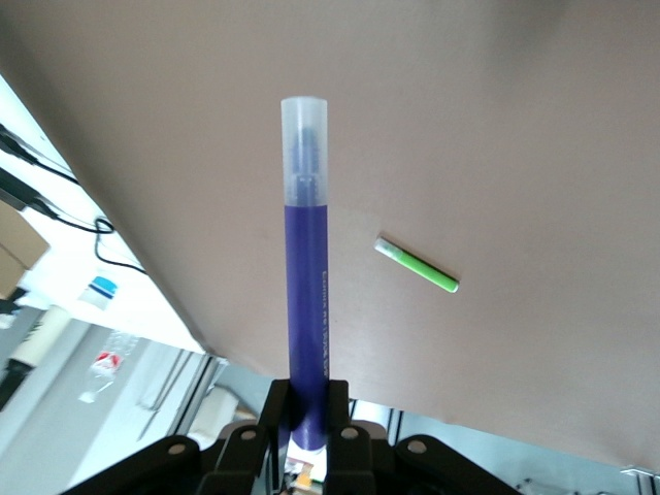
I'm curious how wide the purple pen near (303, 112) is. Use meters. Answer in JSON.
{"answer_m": 0.014}
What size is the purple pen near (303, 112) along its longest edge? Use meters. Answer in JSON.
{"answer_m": 0.129}
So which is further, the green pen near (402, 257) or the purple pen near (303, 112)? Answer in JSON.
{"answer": "green pen"}
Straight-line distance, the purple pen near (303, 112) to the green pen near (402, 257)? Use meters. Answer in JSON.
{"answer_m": 0.397}
